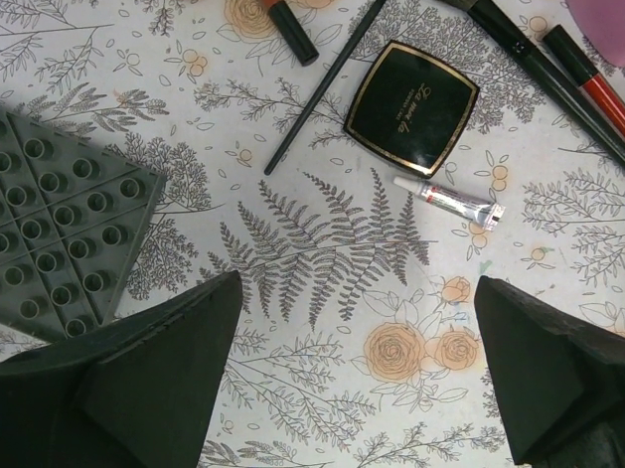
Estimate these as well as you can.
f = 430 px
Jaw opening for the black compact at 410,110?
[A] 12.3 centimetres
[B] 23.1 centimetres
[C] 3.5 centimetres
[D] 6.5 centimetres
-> D
